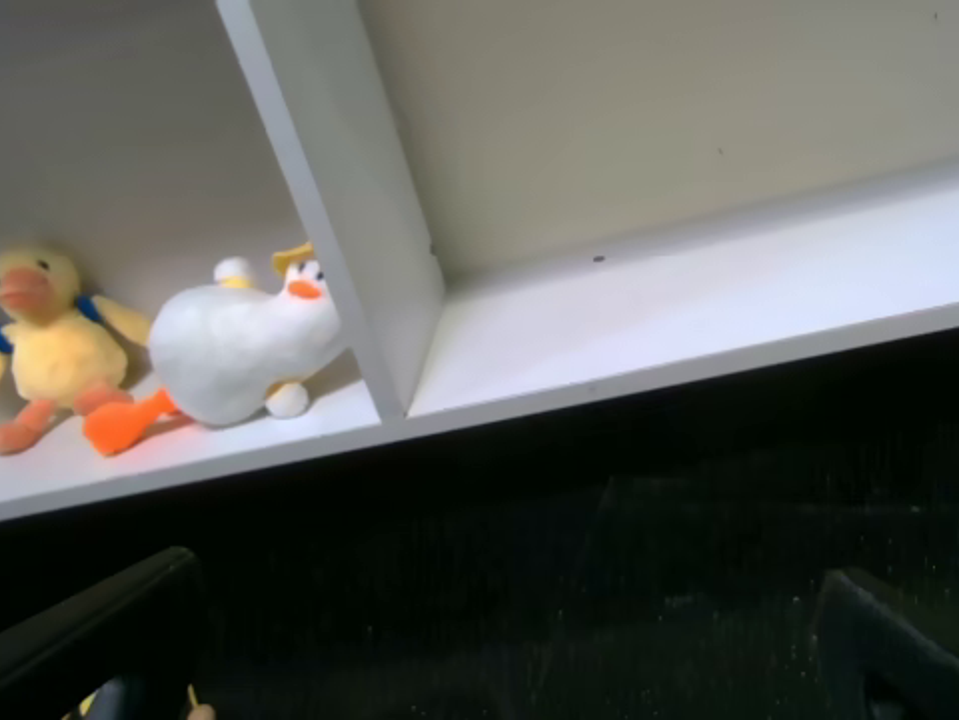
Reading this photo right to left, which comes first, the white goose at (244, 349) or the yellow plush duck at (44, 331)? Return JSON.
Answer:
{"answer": "the white goose"}
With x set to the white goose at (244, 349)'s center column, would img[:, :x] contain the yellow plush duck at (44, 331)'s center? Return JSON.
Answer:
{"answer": "yes"}
